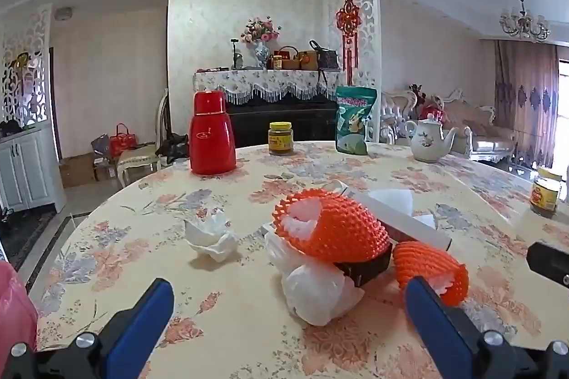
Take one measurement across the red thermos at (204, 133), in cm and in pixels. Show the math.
Actual span ≈ 12.8 cm
Opposite edges: (188, 135), (233, 131)
Span in pixels = √((233 - 188)² + (135 - 131)²) = 45 px
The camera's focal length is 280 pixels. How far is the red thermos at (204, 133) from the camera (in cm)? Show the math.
Distance from the camera = focal length · actual span / span in pixels = 280 · 12.8 / 45 = 79.6 cm
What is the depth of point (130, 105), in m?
3.363
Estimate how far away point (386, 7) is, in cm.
307.1
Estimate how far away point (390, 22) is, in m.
3.176
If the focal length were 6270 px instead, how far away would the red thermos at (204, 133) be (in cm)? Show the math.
Distance from the camera = focal length · actual span / span in pixels = 6270 · 12.8 / 45 = 1783.5 cm
